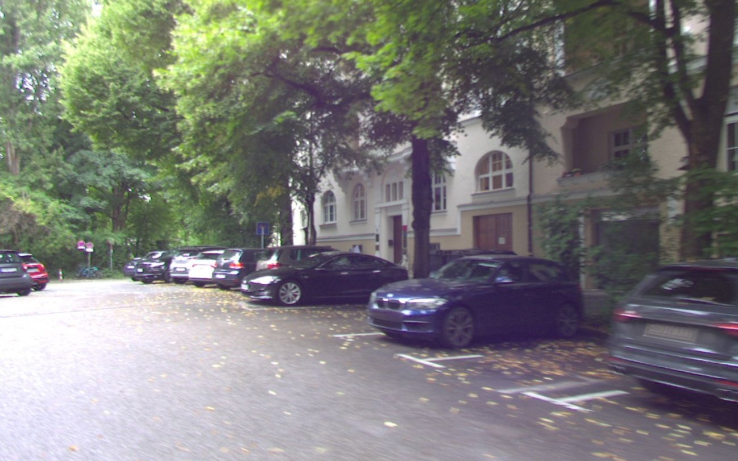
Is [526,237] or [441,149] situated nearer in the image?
[441,149]

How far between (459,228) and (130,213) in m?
42.8

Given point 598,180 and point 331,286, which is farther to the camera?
point 598,180

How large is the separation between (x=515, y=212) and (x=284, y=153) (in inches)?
389

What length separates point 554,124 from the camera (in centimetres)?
2005

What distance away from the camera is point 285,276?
14657 mm

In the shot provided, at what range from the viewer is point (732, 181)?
8499 mm

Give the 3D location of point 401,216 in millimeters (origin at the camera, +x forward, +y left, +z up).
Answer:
(30318, -1748, 698)

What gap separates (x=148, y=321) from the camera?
1141 cm

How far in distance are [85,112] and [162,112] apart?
3.25m

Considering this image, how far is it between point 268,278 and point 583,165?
13105mm

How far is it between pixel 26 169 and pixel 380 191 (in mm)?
25897

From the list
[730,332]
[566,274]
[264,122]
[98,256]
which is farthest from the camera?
[98,256]

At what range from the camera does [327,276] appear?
15.2m

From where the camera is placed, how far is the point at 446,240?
83.6 feet

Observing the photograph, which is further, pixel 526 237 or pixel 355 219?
pixel 355 219

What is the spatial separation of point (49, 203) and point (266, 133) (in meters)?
33.2

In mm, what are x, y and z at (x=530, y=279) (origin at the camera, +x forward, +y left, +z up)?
(10473, -3021, -884)

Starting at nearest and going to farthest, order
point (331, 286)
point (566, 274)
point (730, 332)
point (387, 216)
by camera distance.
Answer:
point (730, 332) → point (566, 274) → point (331, 286) → point (387, 216)

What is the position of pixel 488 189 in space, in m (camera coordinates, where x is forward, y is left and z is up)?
(25.80, -5.48, 1.84)

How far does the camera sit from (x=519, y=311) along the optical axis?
9046 millimetres

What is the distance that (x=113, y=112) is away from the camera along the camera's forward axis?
22131 millimetres

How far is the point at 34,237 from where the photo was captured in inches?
1540
